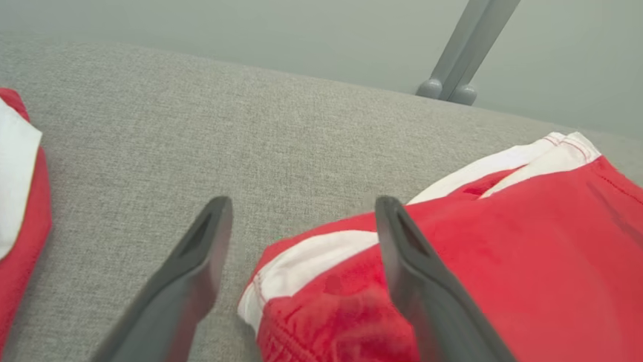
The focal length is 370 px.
How far is the surface at (237, 109) from me, looking through this camera? In cm, please. It's 24.7 centimeters away.
Distance of the surface at (540, 160) from camera < 66 centimeters? Yep
From the viewpoint of this shot, is the surface at (258, 256) under 30 centimeters away? Yep
Looking at this photo, what's the depth of the surface at (242, 236)? In cm, please. Approximately 17.6 centimeters.
Would the surface at (424, 178) be farther from the viewpoint than the surface at (622, 152)? Nope
